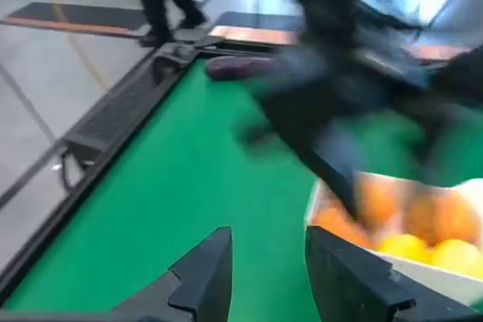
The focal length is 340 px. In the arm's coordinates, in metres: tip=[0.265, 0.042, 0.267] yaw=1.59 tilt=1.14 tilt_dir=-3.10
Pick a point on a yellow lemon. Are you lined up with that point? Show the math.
Yellow lemon: at (459, 257)
Spot straight below the gripper: below the image
Gap right in the image ≈ 0.208 m
Gap up in the image ≈ 0.132 m
Image right, in the arm's axes = (cos(yaw), sin(yaw)) = (cos(1.59), sin(1.59)) = (-0.019, 1.000)
Image up, in the arm's axes = (-sin(yaw), cos(yaw)) = (-1.000, -0.019)
Move = gap right × image right + gap up × image up = 0.208 × (-0.019, 1.000) + 0.132 × (-1.000, -0.019) = (-0.136, 0.205) m
Target = tip + move = (0.265, 0.042) + (-0.136, 0.205) = (0.129, 0.247) m
Distance to move = √((-0.136)² + 0.205²) = 0.246 m
Lined up (within 0.02 m)? 0.246 ≥ 0.02, so no
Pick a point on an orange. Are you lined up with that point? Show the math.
Orange: at (332, 218)
Spot straight below the gripper: below the image
Gap right in the image ≈ 0.086 m
Gap up in the image ≈ 0.184 m
Image right, in the arm's axes = (cos(yaw), sin(yaw)) = (cos(1.59), sin(1.59)) = (-0.019, 1.000)
Image up, in the arm's axes = (-sin(yaw), cos(yaw)) = (-1.000, -0.019)
Move = gap right × image right + gap up × image up = 0.086 × (-0.019, 1.000) + 0.184 × (-1.000, -0.019) = (-0.186, 0.083) m
Target = tip + move = (0.265, 0.042) + (-0.186, 0.083) = (0.079, 0.125) m
Distance to move = √((-0.186)² + 0.083²) = 0.204 m
Lined up (within 0.02 m)? 0.204 ≥ 0.02, so no
